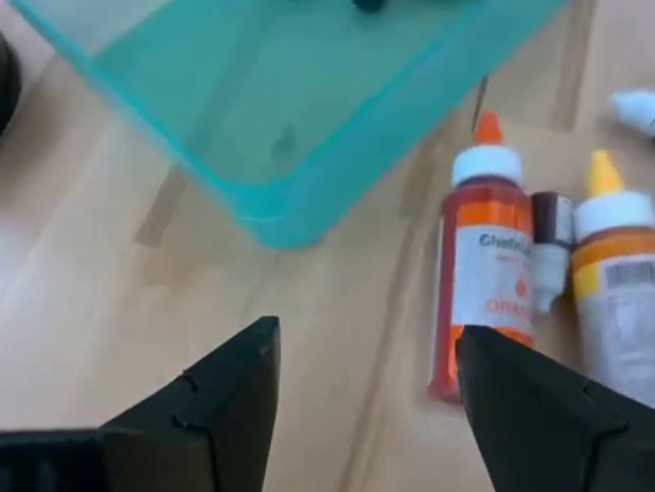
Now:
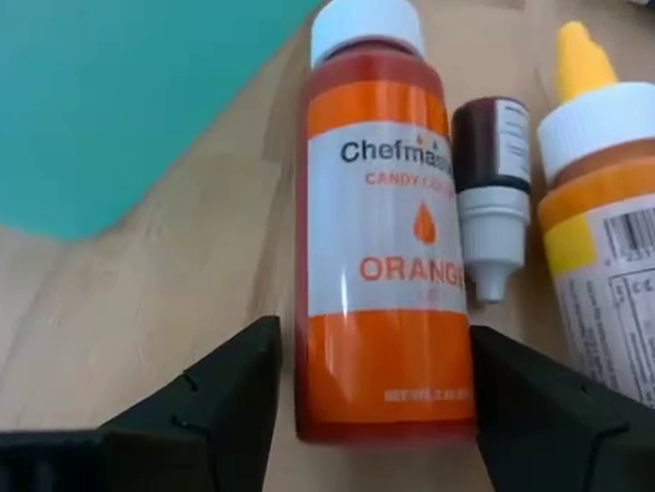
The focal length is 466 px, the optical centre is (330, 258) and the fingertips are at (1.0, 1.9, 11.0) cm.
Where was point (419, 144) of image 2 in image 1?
[514, 239]
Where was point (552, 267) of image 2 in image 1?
[575, 292]
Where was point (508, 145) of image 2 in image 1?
[559, 222]
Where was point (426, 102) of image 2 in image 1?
[519, 214]
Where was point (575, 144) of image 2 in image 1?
[594, 223]
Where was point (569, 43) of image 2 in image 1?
[596, 164]
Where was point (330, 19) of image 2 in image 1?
[466, 160]
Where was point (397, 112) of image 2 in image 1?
[504, 220]
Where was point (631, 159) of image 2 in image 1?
[624, 235]
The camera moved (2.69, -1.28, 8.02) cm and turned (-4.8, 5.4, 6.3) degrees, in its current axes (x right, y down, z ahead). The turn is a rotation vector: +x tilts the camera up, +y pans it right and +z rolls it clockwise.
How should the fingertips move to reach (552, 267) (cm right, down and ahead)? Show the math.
Match in image 1: (575, 292)
Lens distortion: small
With the camera's turn undone = (575, 292) rotated by (4.8, -5.4, -6.3) degrees = (521, 229)
Parallax in y = 229 − 267 = -38 px
Pixels from centre = 229 − 258 = -29 px
Depth = (focal length × move down − pixels from centre × move ahead) ÷ parallax = (466 × (-1.28) − (-29) × 8.02) ÷ (-38) = (-596.48 − (-232.58)) ÷ (-38) = -363.9 ÷ (-38) = 9.6 cm
Right of the camera = (x − centre x) × depth ÷ focal length = (552 − 330) × 9.6 ÷ 466 = 4.6 cm
Down from the camera = (y − centre y) × depth ÷ focal length = (267 − 258) × 9.6 ÷ 466 = 0.2 cm
Offset = (right, down, depth) − fingertips = (4.6, 0.2, 9.6) − (1.0, 1.9, 11.0) = (3.6, -1.7, -1.4) cm
Between the fingers? no
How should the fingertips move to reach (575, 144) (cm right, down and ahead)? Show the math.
Match in image 1: (594, 223)
Lens distortion: small
With the camera's turn undone = (594, 223) rotated by (4.8, -5.4, -6.3) degrees = (534, 160)
Parallax in x = 534 − 575 = -41 px
Pixels from centre = 534 − 330 = 204 px
Depth = (focal length × move right − pixels from centre × move ahead) ÷ parallax = (466 × 2.69 − 204 × 8.02) ÷ (-41) = (1253.54 − 1636.08) ÷ (-41) = -382.54 ÷ (-41) = 9.3 cm
Right of the camera = (x − centre x) × depth ÷ focal length = (575 − 330) × 9.3 ÷ 466 = 4.9 cm
Down from the camera = (y − centre y) × depth ÷ focal length = (144 − 258) × 9.3 ÷ 466 = -2.3 cm
Offset = (right, down, depth) − fingertips = (4.9, -2.3, 9.3) − (1.0, 1.9, 11.0) = (3.9, -4.2, -1.7) cm
Between the fingers? no
